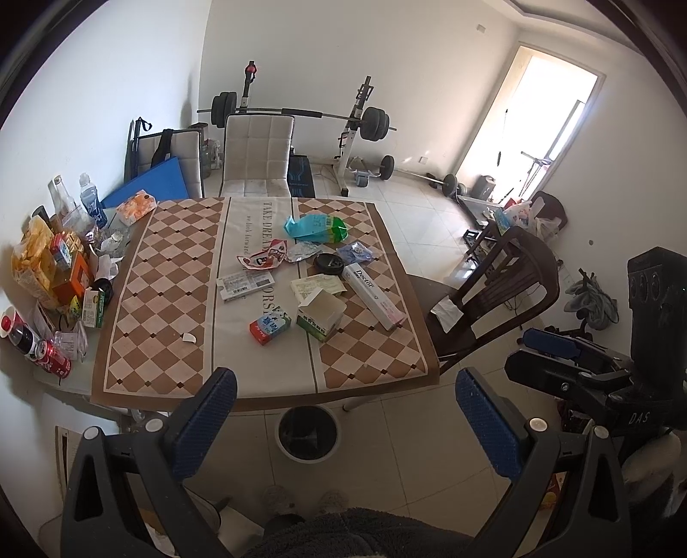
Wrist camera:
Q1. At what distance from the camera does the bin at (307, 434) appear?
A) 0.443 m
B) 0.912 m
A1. B

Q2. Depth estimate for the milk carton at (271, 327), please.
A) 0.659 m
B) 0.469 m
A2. B

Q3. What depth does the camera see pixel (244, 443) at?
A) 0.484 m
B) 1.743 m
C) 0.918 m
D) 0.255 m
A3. C

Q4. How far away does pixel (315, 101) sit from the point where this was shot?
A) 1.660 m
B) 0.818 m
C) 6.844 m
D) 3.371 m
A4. A

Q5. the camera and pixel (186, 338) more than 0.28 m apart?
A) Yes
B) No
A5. A

